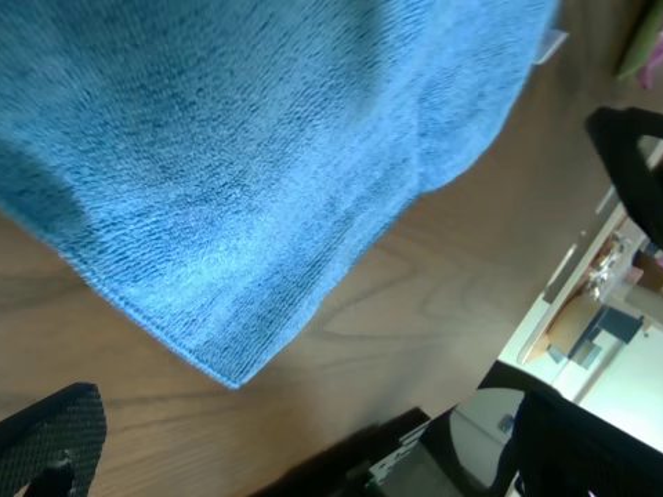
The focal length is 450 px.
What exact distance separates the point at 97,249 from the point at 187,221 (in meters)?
0.03

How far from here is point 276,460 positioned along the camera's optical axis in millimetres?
338

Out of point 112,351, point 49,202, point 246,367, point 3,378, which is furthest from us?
point 246,367

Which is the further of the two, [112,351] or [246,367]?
[246,367]

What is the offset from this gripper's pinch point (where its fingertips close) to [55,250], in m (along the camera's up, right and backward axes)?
(0.033, -0.065, -0.018)

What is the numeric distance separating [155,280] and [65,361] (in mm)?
42

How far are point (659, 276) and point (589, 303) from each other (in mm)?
648

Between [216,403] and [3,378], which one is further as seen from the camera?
[216,403]

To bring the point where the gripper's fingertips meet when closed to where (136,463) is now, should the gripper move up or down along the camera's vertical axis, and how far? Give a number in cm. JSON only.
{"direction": "down", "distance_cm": 6.7}

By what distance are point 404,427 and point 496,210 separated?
296 mm

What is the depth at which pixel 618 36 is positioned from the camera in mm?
406

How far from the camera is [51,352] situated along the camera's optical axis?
13.7 cm

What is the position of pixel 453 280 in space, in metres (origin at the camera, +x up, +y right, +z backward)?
(-0.030, 0.114, -0.428)

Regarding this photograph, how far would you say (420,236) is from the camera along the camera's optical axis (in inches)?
12.31

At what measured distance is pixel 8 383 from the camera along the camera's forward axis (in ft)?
0.43

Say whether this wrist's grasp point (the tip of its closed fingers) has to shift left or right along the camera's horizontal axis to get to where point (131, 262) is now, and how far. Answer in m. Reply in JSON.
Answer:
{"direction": "left", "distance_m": 0.053}

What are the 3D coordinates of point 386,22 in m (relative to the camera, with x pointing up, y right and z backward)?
(0.081, 0.019, -0.161)

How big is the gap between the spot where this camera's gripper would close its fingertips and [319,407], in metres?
0.26

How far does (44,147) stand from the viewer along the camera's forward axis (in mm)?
102

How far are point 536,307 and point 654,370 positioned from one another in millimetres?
2336

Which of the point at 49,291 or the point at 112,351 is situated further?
the point at 112,351

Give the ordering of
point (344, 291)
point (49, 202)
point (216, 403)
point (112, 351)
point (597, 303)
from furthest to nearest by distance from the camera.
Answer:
point (597, 303) > point (344, 291) > point (216, 403) > point (112, 351) > point (49, 202)

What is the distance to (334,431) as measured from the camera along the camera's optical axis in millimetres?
407

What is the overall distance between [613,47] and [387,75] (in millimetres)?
348

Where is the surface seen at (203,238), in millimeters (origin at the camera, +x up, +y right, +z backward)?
(3, -43, -148)

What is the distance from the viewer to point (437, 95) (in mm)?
217

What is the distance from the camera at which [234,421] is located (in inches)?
10.00
